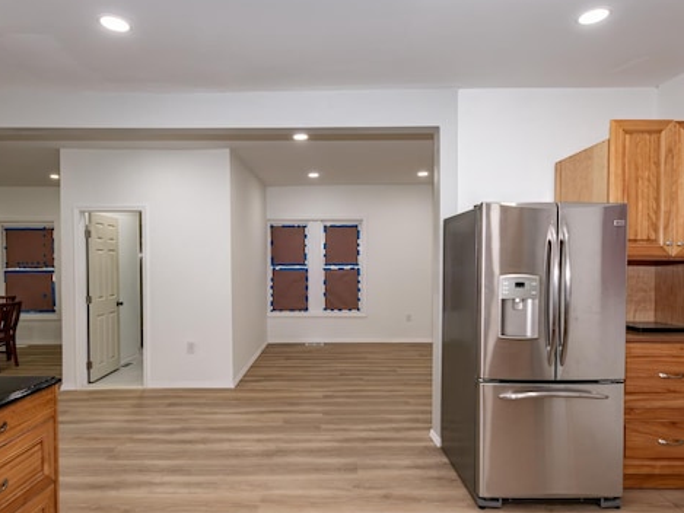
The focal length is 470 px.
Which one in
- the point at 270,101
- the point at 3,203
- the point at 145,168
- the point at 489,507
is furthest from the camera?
the point at 3,203

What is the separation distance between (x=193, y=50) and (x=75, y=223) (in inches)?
119

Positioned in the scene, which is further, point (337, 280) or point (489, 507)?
point (337, 280)

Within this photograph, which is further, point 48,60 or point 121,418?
point 121,418

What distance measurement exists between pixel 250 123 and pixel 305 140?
1.31 m

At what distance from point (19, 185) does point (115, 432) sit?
17.1ft

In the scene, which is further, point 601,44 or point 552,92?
point 552,92

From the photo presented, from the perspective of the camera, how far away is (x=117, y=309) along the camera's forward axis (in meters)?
5.81

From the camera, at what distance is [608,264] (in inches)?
105

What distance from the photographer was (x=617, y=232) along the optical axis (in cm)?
266

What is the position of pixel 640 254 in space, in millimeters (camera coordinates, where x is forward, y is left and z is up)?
(2914, -1764, 11)

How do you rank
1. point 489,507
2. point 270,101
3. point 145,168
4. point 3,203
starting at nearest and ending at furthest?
point 489,507 < point 270,101 < point 145,168 < point 3,203

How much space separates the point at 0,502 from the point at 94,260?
151 inches

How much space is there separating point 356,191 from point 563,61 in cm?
470

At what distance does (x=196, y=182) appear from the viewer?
503 centimetres

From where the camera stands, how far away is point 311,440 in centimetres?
359

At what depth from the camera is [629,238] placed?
2895 mm

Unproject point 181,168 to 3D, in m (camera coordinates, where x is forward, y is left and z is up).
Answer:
(5.01, 1.75, 0.96)

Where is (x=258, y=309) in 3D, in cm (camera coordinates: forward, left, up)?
(691, 125, -80)

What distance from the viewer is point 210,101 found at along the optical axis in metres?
3.45

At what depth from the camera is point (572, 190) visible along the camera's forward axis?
3.31m

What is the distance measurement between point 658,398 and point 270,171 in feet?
16.0

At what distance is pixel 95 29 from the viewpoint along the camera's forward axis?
2.49 m
